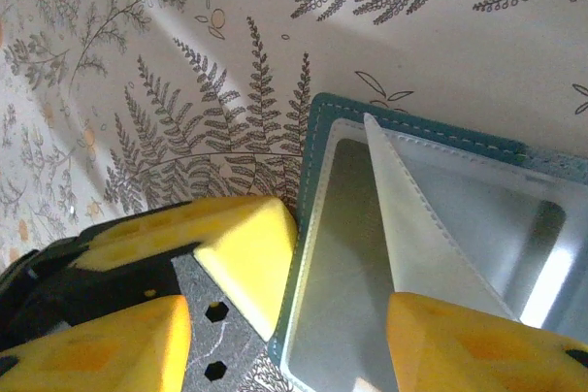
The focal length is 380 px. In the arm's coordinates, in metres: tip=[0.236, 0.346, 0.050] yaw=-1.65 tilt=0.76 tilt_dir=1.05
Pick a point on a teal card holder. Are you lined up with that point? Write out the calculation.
Teal card holder: pixel (312, 146)
Going straight down, the gripper lands at: (356, 271)
Offset right in the picture ≈ -0.016 m
Offset up in the picture ≈ 0.039 m
Picture right, in the arm's axes = (cos(yaw), sin(yaw)) = (cos(-1.65), sin(-1.65)) = (-0.079, -0.997)
Picture up, in the arm's axes = (-sin(yaw), cos(yaw)) = (0.997, -0.079)
Move = offset right * picture right + offset up * picture up = -0.016 * (-0.079, -0.997) + 0.039 * (0.997, -0.079) = (0.040, 0.013) m
Target = tip + move = (0.236, 0.346) + (0.040, 0.013) = (0.276, 0.359) m
Length of the move = sqrt(0.040^2 + 0.013^2) = 0.042 m
Lined up (within 0.02 m)? 0.042 >= 0.02, so no
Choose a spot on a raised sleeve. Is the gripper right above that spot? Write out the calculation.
Raised sleeve: pixel (408, 218)
Going straight down, the gripper lands at: (356, 271)
Offset right in the picture ≈ 0.019 m
Offset up in the picture ≈ 0.023 m
Picture right, in the arm's axes = (cos(yaw), sin(yaw)) = (cos(-1.65), sin(-1.65)) = (-0.079, -0.997)
Picture up, in the arm's axes = (-sin(yaw), cos(yaw)) = (0.997, -0.079)
Move = offset right * picture right + offset up * picture up = 0.019 * (-0.079, -0.997) + 0.023 * (0.997, -0.079) = (0.021, -0.021) m
Target = tip + move = (0.236, 0.346) + (0.021, -0.021) = (0.257, 0.325) m
Length of the move = sqrt(0.021^2 + (-0.021)^2) = 0.030 m
Lined up (within 0.02 m)? 0.030 >= 0.02, so no
